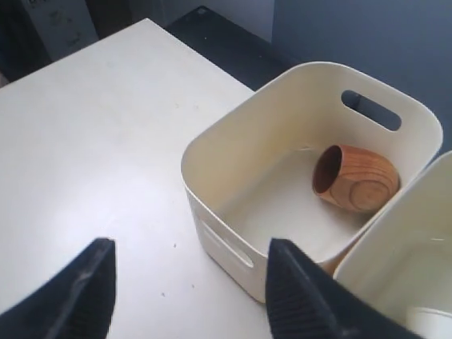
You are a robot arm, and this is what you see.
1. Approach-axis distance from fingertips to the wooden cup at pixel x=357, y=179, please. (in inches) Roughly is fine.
12 in
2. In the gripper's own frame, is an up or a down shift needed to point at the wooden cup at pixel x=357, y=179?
down
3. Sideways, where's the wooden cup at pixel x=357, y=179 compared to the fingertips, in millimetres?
right by 180 mm
